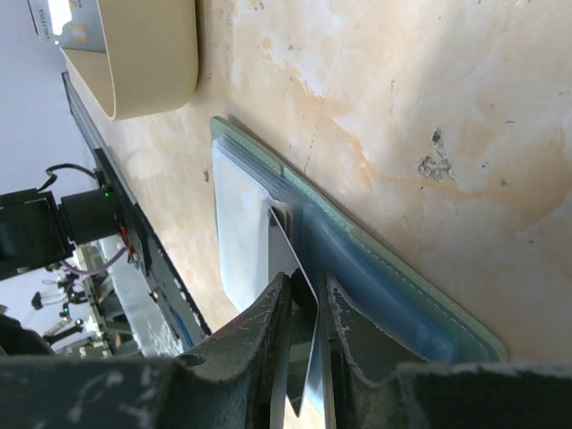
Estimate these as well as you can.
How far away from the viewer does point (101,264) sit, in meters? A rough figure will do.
0.68 meters
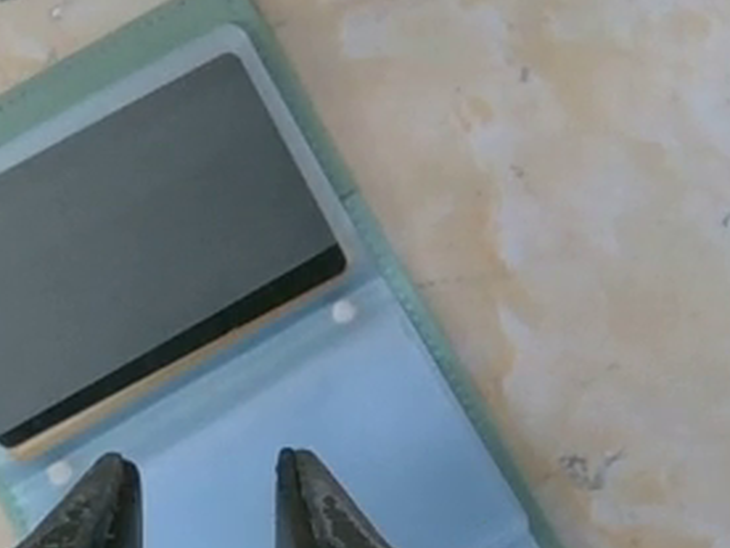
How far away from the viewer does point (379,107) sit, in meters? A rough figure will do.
0.26 meters
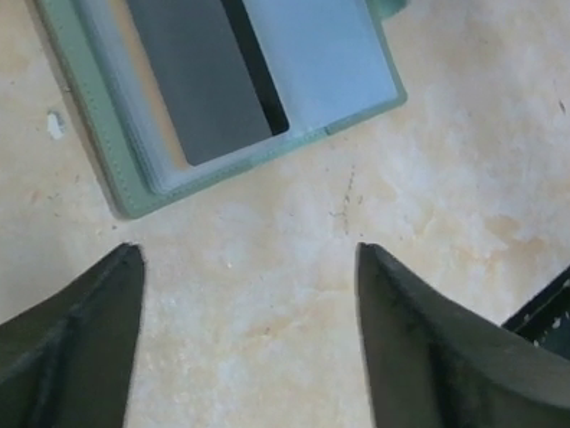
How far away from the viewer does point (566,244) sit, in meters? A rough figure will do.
0.38 meters
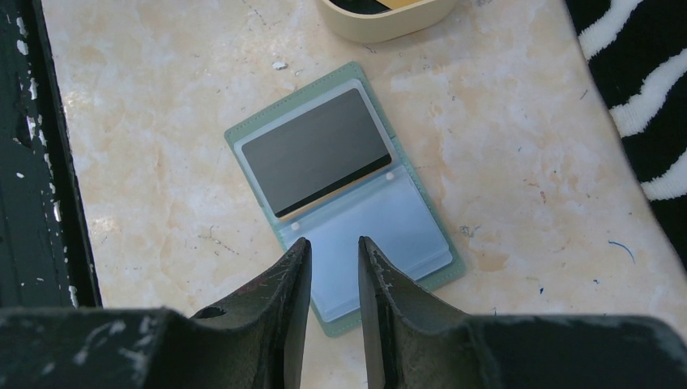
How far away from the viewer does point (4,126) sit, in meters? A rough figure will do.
0.26 meters
